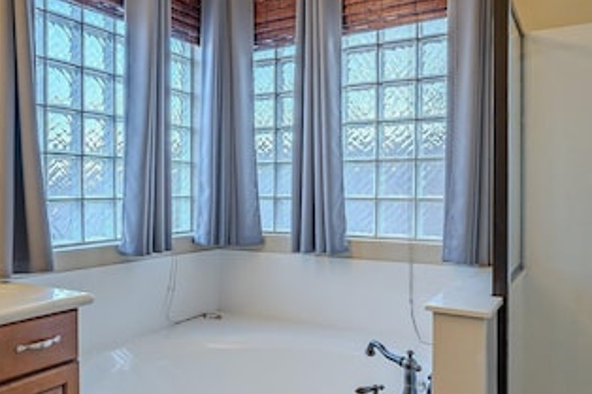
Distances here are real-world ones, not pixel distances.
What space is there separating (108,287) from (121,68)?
3.20 feet

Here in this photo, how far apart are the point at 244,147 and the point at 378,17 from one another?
0.87 m

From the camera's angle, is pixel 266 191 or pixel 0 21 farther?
pixel 266 191

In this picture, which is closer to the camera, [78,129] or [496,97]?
[496,97]

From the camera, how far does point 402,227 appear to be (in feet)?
8.58

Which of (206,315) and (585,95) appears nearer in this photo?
(585,95)

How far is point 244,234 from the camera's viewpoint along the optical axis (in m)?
2.76

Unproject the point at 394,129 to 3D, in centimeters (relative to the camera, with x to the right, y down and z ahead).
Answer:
(45, -32, 265)

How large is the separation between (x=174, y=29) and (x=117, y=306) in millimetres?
1343

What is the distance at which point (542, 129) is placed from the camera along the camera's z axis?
6.59 feet

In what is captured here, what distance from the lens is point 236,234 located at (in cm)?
277

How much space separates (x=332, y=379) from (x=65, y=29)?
6.08 feet

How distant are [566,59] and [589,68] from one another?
3.5 inches

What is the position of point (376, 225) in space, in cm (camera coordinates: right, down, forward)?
(37, 13, 268)

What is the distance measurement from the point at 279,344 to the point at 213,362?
12.0 inches

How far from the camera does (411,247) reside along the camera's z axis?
2.52 metres

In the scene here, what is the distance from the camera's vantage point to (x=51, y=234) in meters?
2.03

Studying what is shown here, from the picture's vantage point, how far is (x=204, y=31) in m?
2.76

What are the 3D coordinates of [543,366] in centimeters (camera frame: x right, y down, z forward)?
(86, 60, 204)

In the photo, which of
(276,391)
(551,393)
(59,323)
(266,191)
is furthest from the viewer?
(266,191)

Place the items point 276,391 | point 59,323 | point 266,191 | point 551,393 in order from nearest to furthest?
1. point 59,323
2. point 551,393
3. point 276,391
4. point 266,191

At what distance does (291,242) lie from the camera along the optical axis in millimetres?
2744

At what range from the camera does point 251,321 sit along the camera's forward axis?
9.18 feet
